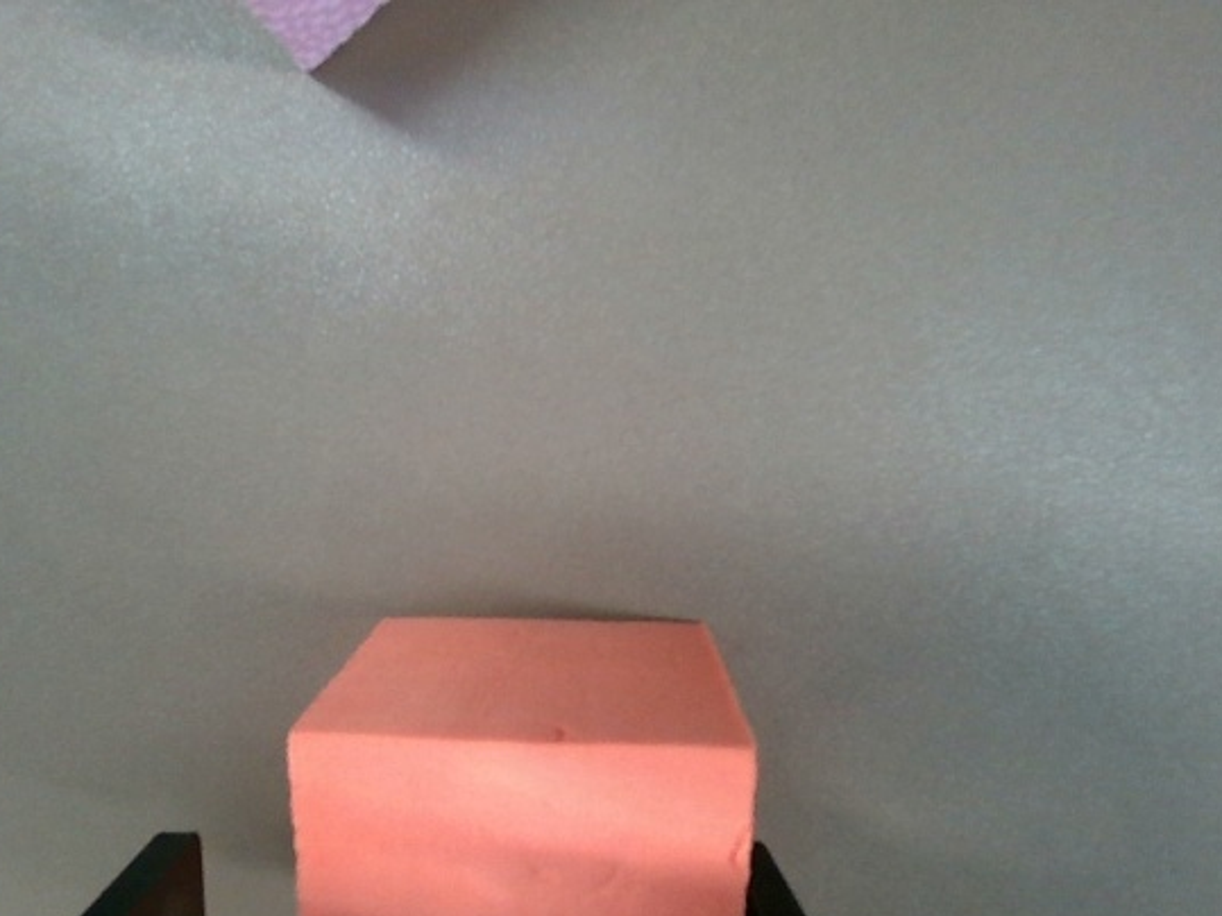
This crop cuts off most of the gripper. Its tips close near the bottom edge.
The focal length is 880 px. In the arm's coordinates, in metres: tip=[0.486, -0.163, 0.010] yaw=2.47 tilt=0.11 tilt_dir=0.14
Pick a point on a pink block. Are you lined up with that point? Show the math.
Pink block: pixel (522, 792)
Spot straight below the gripper: (462, 886)
Offset right in the picture ≈ 0.016 m
Offset up in the picture ≈ 0.038 m
Picture right, in the arm's axes = (cos(yaw), sin(yaw)) = (cos(2.47), sin(2.47)) = (-0.783, 0.622)
Picture up, in the arm's axes = (-sin(yaw), cos(yaw)) = (-0.622, -0.783)
Move = offset right · picture right + offset up · picture up = 0.016 · (-0.783, 0.622) + 0.038 · (-0.622, -0.783) = (-0.036, -0.020) m
Goal = tip + move = (0.486, -0.163) + (-0.036, -0.020) = (0.450, -0.183) m
Length of the move = √((-0.036)² + (-0.020)²) = 0.041 m
Lined up (within 0.02 m)? 0.041 ≥ 0.02, so no
